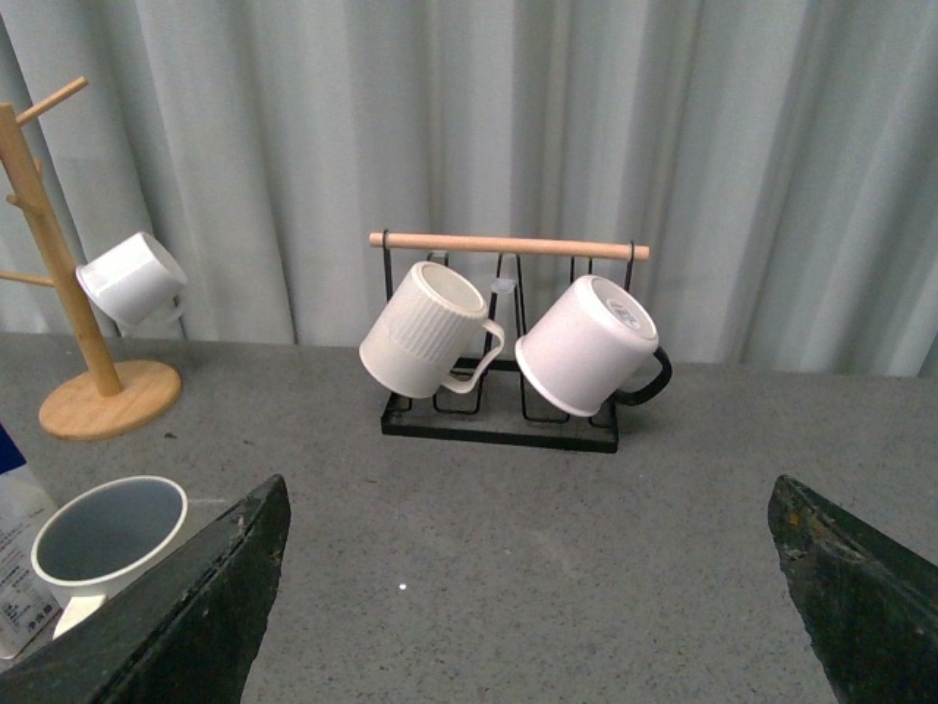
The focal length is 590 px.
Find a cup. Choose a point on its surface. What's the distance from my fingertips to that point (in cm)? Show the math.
Where the fingertips would meet: pixel (516, 490), depth: about 10.0 cm
Cup: pixel (428, 323), depth: about 47.7 cm
Forward = object depth - fingertip depth = 47.7 - 10.0 = 37.7 cm
Right of the fingertips: about -4.2 cm
Down from the fingertips: about -5.2 cm
Straight-line distance = sqrt(forward^2 + right^2 + down^2) = sqrt(37.7^2 + (-4.2)^2 + (-5.2)^2) = 38.3 cm
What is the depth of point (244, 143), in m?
0.59
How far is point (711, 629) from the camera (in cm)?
38.4
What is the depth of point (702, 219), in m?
0.62
